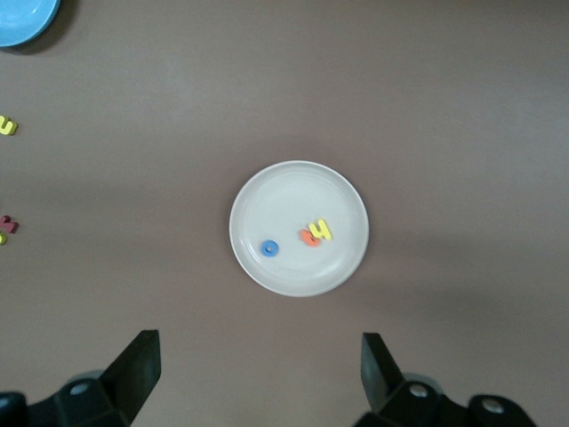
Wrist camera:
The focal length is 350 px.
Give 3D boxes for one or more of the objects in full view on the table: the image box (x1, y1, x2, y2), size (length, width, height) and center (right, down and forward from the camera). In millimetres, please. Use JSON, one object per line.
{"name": "white plate", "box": [229, 161, 369, 296], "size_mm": [195, 195, 19], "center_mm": [20, 25, 506]}

